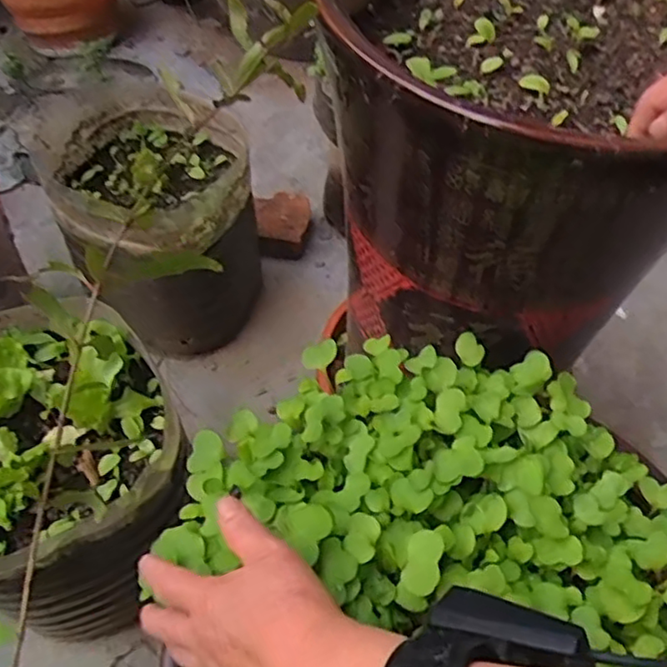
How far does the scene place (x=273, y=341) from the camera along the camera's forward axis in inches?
41.45

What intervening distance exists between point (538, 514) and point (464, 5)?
1.491 ft

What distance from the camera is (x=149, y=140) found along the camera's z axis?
0.965 meters

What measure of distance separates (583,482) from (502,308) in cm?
15.6

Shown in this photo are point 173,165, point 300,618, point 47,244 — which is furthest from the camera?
point 47,244

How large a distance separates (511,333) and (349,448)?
215mm

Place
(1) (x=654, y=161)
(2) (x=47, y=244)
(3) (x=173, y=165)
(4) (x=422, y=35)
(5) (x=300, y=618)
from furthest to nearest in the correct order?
(2) (x=47, y=244)
(3) (x=173, y=165)
(4) (x=422, y=35)
(1) (x=654, y=161)
(5) (x=300, y=618)

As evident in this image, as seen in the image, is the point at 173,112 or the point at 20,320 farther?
the point at 173,112

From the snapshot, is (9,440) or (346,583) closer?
(346,583)

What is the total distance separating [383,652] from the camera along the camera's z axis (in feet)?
0.889

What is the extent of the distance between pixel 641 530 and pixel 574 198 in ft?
0.719

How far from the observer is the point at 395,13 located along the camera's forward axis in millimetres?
593

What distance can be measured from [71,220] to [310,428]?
1.688 feet

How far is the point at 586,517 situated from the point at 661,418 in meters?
0.683

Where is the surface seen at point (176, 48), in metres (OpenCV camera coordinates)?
(-0.370, -0.671, 1.525)

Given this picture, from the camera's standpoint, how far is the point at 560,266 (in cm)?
48.1

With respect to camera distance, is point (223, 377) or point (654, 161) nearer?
point (654, 161)

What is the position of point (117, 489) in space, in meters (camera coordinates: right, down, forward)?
(-0.195, 0.141, 0.584)

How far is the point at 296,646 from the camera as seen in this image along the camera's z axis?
284 mm

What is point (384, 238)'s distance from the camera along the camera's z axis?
1.828 feet

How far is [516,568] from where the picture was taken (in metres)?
0.405

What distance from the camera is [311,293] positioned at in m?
1.117

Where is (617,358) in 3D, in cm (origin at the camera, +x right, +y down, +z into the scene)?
(45.6, 4.0, 104.0)
